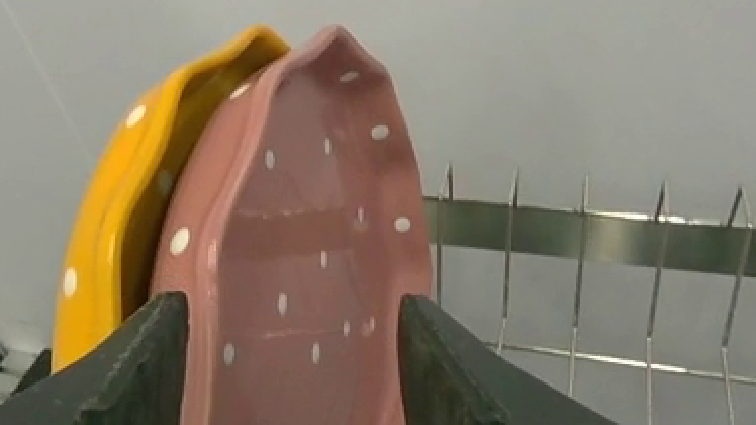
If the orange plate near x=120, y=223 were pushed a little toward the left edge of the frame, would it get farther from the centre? Yes
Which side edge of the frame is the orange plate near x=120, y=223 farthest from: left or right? Right
